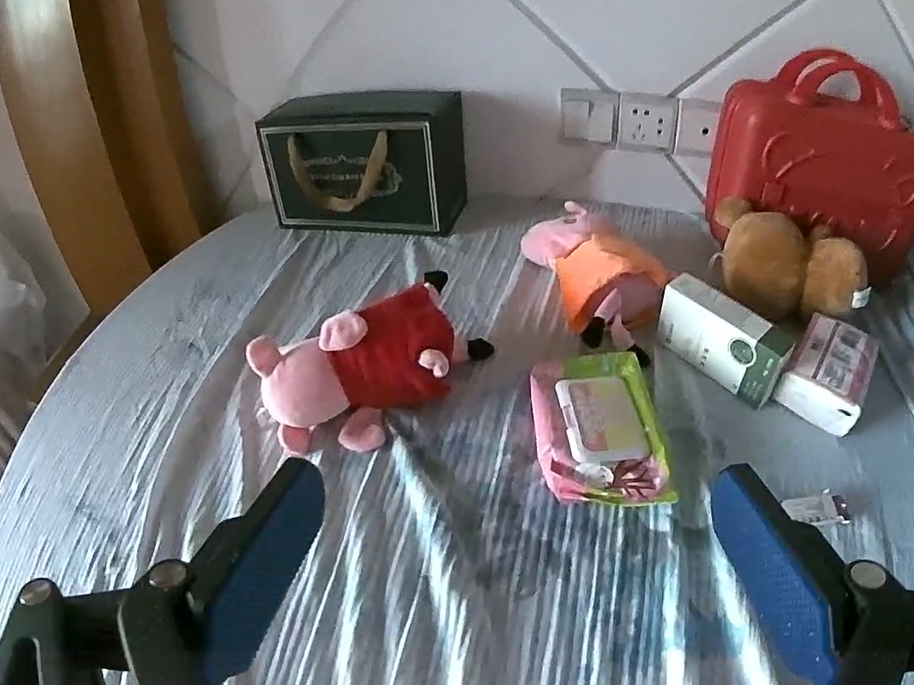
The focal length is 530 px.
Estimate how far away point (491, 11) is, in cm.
59.6
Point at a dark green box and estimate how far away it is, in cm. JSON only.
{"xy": [418, 192], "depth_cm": 64.6}
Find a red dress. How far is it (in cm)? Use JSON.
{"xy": [379, 373], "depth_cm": 42.4}
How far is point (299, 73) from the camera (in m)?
0.668
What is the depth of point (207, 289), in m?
0.615
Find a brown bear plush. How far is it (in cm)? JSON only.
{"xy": [777, 270], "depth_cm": 50.7}
